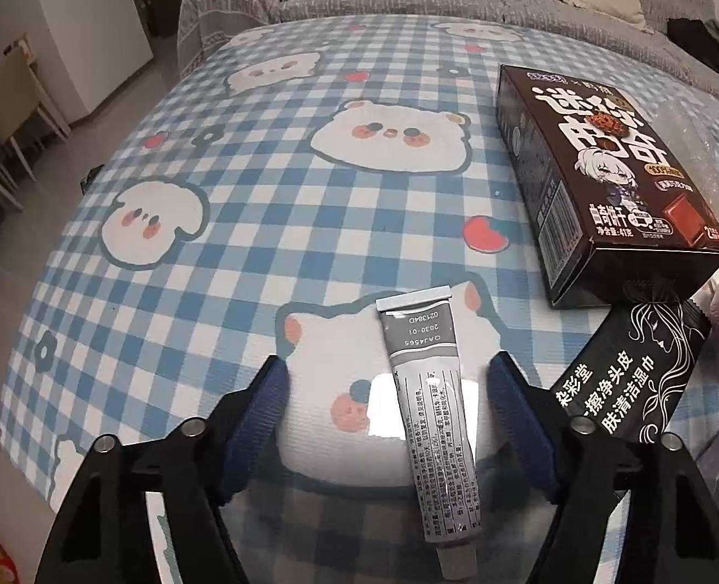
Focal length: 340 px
[request] Which object lies further away from the lens, the checked desk near (258, 226) or the grey tube near (431, 421)?
[reply] checked desk
[request] Which object lies further away from the lens, point (306, 232) or point (518, 345)?
[reply] point (306, 232)
[request] Which object lies further away from the lens, point (534, 88) or point (154, 62)?
[reply] point (154, 62)
[request] Which object lies further away from the lens, point (508, 75) or point (367, 383)?
[reply] point (508, 75)
[request] Along the viewing direction, how far away is point (211, 356) (inches)?
[reply] 5.3
